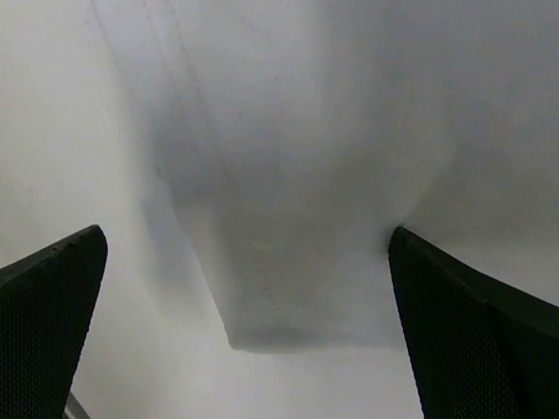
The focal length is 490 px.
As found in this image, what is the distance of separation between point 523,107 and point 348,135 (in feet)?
0.140

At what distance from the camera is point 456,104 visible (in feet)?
0.387

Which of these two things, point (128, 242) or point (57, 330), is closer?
point (57, 330)

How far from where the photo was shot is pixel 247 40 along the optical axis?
0.122 metres

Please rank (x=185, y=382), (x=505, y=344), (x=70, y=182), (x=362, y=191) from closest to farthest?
(x=505, y=344) → (x=362, y=191) → (x=70, y=182) → (x=185, y=382)

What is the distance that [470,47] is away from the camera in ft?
0.357

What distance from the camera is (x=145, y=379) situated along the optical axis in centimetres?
24.5

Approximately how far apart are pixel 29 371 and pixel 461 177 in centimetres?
11.2

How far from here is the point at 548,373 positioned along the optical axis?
67 millimetres

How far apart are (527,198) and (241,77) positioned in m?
0.082

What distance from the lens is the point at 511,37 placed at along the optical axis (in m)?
0.105

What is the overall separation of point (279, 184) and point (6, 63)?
0.095 meters

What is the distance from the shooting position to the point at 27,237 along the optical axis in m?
0.201

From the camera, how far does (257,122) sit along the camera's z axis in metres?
0.136

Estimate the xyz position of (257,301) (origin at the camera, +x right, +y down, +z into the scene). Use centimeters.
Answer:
(-0.8, 3.4, 18.4)

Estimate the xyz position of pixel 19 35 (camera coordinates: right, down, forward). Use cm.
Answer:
(-7.9, -5.2, 14.0)

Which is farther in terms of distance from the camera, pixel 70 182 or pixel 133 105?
pixel 70 182

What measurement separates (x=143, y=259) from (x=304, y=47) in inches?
4.28

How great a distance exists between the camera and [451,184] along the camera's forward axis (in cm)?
13.2

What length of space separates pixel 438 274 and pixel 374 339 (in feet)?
0.253

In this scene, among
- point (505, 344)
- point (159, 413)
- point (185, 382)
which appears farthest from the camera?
point (159, 413)

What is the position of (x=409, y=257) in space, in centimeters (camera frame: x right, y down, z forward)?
(3.4, 1.2, 12.9)

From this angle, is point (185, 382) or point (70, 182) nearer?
point (70, 182)
